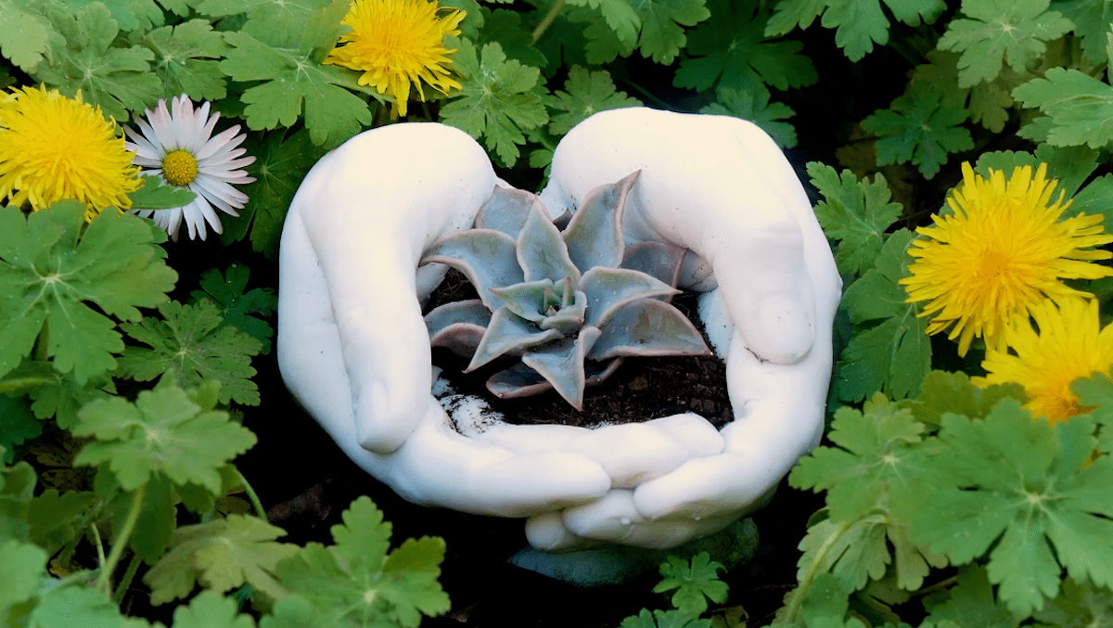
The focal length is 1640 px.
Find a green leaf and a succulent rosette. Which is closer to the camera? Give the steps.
Green leaf: pixel (161, 438), depth ~ 31.4 cm
Succulent rosette: pixel (560, 293), depth ~ 36.8 cm
Compare the depths: 31.4 < 36.8
Closer: green leaf
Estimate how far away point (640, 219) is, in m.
0.39
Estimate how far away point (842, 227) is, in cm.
41.5
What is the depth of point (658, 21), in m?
0.47
